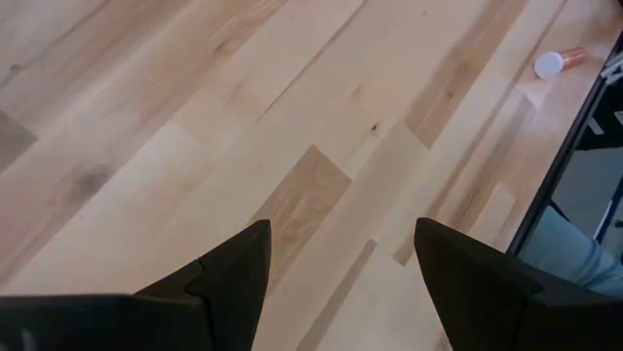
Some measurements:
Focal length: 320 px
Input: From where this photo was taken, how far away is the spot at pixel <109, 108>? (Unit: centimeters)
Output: 20.1 cm
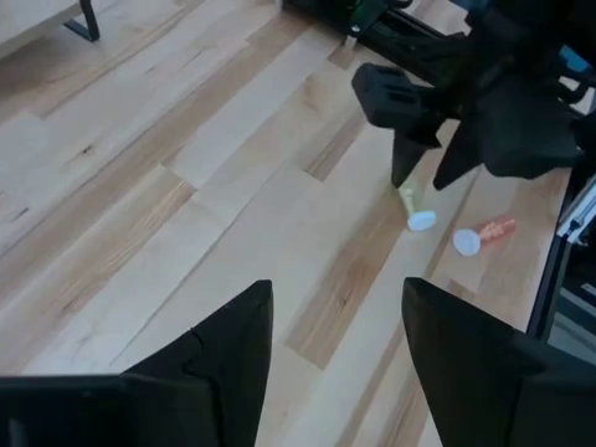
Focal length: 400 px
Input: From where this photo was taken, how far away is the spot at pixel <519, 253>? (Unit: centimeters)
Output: 40.1 cm
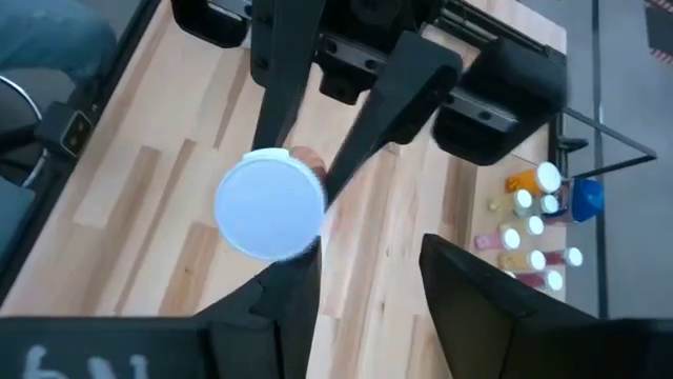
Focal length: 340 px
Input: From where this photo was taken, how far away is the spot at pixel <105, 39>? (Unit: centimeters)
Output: 44.0 cm
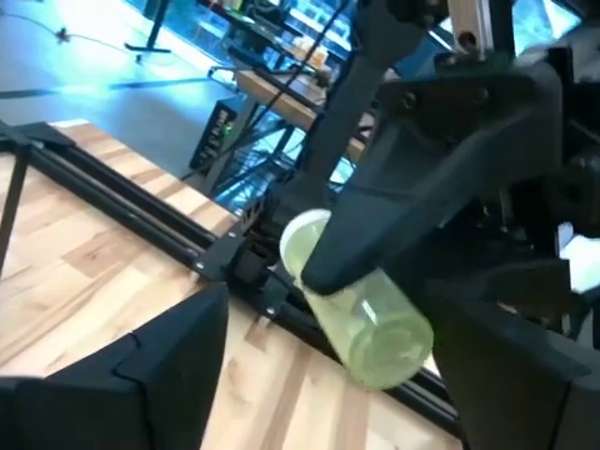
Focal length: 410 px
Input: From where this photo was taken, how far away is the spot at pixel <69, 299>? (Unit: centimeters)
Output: 40.0 cm
